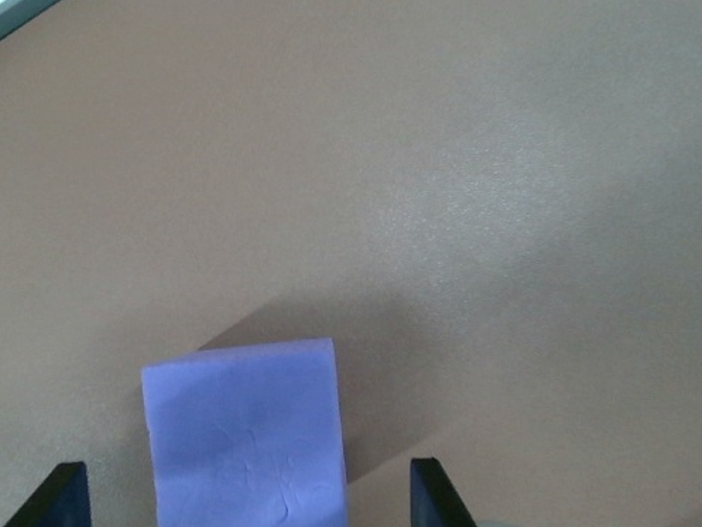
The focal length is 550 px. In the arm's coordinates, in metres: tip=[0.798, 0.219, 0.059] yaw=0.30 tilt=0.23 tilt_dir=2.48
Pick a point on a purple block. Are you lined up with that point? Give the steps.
Purple block: at (242, 420)
Going straight down, the gripper lands at: (252, 464)
Error right in the picture ≈ -0.003 m
Error up in the picture ≈ 0.014 m
Picture right, in the arm's axes = (cos(yaw), sin(yaw)) = (cos(0.30), sin(0.30)) = (0.955, 0.296)
Picture up, in the arm's axes = (-sin(yaw), cos(yaw)) = (-0.296, 0.955)
Move = error right · picture right + error up · picture up = -0.003 · (0.955, 0.296) + 0.014 · (-0.296, 0.955) = (-0.007, 0.012) m
New position = tip + move = (0.798, 0.219) + (-0.007, 0.012) = (0.791, 0.231) m
Length of the move = √((-0.007)² + 0.012²) = 0.014 m
Lined up (within 0.02 m)? 0.014 < 0.02, so yes
